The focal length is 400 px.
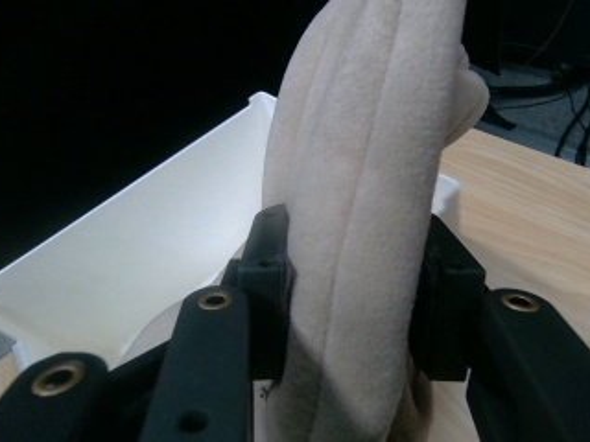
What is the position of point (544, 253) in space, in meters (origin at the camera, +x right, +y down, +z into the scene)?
(0.210, 0.027, 0.331)

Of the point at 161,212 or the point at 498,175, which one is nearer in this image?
the point at 161,212

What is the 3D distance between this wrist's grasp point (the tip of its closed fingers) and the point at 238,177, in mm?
284

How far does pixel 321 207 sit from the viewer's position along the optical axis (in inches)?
2.94

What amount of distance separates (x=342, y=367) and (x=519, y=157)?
0.416 metres

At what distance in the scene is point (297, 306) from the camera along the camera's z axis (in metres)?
0.077

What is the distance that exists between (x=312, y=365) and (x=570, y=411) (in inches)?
1.63

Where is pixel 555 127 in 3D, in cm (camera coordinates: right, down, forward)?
(86.3, -30.8, 129.6)

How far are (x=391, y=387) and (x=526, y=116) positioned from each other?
5.149 ft

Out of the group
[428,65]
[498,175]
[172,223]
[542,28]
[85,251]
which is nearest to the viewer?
[428,65]

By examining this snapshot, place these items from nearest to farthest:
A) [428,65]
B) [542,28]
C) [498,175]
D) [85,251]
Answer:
1. [428,65]
2. [85,251]
3. [498,175]
4. [542,28]

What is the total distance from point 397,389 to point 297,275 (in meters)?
0.028

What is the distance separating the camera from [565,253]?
0.325 meters

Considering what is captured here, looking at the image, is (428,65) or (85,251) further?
(85,251)

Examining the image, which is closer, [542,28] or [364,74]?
[364,74]

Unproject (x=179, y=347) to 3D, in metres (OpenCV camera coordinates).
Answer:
(-0.017, 0.019, 0.060)

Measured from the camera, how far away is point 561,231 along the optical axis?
13.36 inches

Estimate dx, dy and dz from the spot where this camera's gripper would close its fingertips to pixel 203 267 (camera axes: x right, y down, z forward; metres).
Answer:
(-0.104, 0.041, 0.297)

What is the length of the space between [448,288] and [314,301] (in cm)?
2.5

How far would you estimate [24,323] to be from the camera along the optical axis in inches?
12.90

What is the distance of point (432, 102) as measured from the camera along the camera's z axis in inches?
2.61

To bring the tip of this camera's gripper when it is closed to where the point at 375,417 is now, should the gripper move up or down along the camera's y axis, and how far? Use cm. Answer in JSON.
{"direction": "down", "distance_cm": 2.9}

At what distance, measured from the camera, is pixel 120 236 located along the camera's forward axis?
0.341 meters

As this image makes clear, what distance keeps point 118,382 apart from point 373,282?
0.147 ft

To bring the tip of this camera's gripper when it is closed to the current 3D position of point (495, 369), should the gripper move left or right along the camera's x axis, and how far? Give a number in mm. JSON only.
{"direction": "right", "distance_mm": 22}

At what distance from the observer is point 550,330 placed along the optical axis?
63 millimetres

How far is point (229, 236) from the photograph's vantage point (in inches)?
16.27
